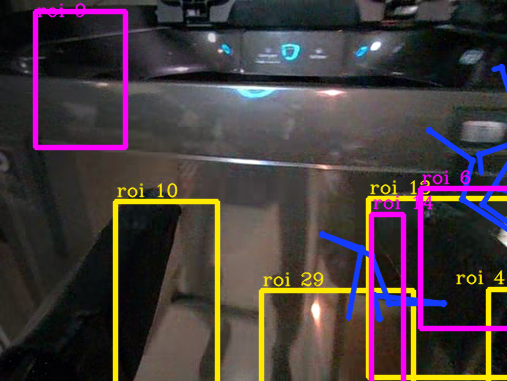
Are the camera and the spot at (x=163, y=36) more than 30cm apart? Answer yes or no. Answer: Yes.
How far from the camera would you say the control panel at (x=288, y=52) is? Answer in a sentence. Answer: The control panel at (x=288, y=52) appears at a camera distance of 55.2cm.
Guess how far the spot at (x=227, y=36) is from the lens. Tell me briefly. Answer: The spot at (x=227, y=36) sits 56.6cm from the camera.
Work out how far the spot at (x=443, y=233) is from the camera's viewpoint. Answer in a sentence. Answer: The photo places the spot at (x=443, y=233) at a depth of 7.3cm.
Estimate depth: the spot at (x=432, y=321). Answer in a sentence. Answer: The distance between the lens and the spot at (x=432, y=321) is 7.6cm.
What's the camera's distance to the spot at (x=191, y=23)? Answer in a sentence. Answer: The spot at (x=191, y=23) has a depth from the camera of 55.9cm.
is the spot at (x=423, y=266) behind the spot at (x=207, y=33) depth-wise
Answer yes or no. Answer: No.
